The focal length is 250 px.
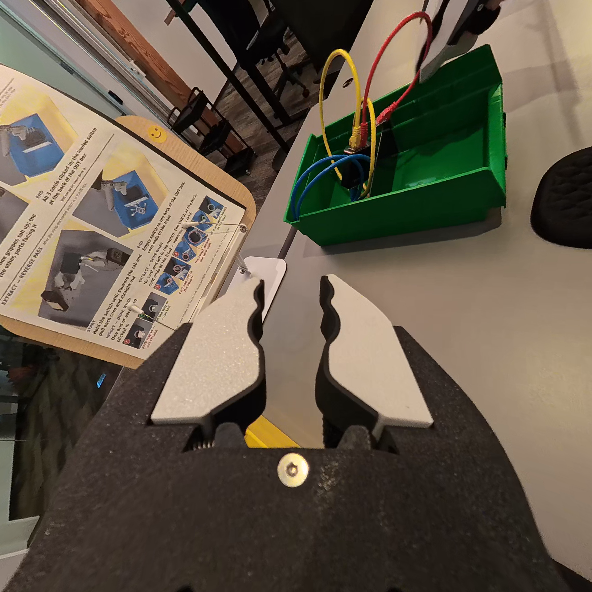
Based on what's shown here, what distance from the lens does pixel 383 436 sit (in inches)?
2.46

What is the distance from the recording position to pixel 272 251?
581 mm

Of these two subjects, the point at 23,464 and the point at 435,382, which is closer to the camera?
the point at 435,382

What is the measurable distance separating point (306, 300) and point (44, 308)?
36.8 cm

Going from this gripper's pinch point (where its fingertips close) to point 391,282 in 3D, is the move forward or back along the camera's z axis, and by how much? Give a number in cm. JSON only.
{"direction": "forward", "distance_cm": 23.1}

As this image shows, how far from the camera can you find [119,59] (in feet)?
11.00

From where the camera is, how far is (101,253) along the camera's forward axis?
34.2cm

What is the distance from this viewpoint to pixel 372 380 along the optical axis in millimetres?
73

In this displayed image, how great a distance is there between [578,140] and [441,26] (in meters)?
0.22

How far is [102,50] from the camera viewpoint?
3.23m

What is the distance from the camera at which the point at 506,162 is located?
0.31 m

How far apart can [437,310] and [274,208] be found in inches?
18.79

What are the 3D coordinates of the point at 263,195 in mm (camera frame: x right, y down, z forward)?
(-291, -896, 2203)

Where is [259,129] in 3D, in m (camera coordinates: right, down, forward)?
(-0.419, -1.919, 2.870)

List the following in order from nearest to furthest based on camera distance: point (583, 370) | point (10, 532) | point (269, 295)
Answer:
1. point (583, 370)
2. point (269, 295)
3. point (10, 532)

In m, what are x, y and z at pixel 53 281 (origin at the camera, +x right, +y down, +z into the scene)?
(-0.311, -0.018, 0.318)

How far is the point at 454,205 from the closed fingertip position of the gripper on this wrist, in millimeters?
286

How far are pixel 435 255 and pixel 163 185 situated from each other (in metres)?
0.41

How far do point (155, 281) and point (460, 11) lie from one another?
50.9cm

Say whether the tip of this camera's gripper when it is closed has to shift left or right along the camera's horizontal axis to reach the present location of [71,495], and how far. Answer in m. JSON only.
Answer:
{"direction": "left", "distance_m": 0.043}

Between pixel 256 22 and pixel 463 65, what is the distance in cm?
316.4

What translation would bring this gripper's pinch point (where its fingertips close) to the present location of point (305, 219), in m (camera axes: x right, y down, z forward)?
(0.016, -0.118, 0.266)

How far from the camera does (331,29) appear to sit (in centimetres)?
107.4

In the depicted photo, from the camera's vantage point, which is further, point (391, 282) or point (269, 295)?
point (269, 295)

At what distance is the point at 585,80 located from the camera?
330 millimetres

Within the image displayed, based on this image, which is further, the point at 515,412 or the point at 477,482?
the point at 515,412

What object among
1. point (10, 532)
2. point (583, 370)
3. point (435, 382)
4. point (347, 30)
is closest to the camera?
point (435, 382)
